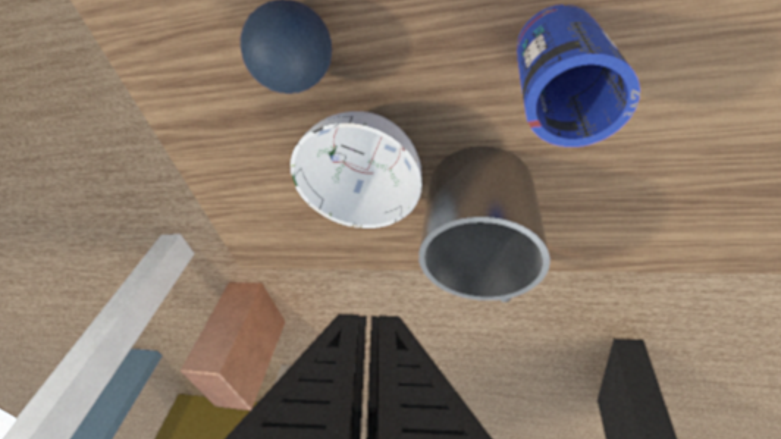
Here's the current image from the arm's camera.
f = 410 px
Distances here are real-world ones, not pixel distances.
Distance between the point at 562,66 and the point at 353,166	0.19 m
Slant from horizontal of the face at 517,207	89 deg
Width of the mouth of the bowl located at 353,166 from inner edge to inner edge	0.09 m
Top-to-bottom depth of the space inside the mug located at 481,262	0.07 m
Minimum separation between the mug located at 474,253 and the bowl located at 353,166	0.01 m
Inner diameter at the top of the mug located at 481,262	0.08 m
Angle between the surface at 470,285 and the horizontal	90 deg
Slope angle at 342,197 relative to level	68 deg
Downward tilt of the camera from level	44 deg
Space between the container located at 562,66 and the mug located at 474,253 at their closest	0.06 m
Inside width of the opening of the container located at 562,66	0.04 m
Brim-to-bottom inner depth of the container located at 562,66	0.07 m
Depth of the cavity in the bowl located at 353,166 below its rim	0.04 m
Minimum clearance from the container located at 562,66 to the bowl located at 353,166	0.08 m
